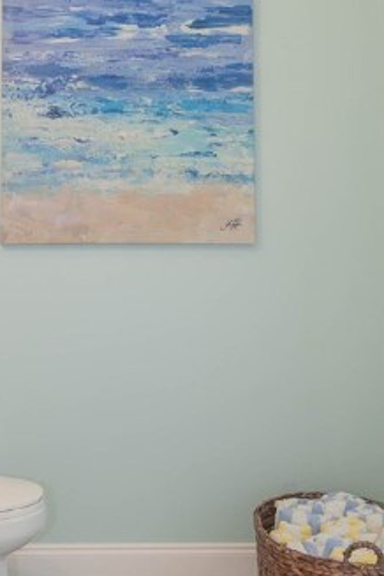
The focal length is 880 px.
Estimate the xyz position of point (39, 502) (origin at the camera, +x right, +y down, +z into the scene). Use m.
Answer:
(-0.42, 0.57, 2.47)

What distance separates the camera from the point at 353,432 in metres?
3.04

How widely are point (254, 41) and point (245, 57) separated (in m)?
0.07

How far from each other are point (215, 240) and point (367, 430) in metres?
0.79

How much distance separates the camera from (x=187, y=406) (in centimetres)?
296

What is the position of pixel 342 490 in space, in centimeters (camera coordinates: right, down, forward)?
(47, 63, 305)

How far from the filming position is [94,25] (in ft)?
9.04

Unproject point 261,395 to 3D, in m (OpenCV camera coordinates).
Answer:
(0.22, 0.34, 2.99)

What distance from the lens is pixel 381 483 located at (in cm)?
307

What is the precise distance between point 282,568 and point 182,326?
775mm

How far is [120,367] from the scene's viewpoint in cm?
291

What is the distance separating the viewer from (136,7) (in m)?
2.77

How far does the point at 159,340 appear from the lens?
9.58 ft

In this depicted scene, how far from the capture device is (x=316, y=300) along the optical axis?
2.98 meters

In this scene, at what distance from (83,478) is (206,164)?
1.08 m

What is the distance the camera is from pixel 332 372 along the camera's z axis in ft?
9.89

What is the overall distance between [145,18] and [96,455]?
4.66 feet

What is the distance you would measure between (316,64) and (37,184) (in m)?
1.01
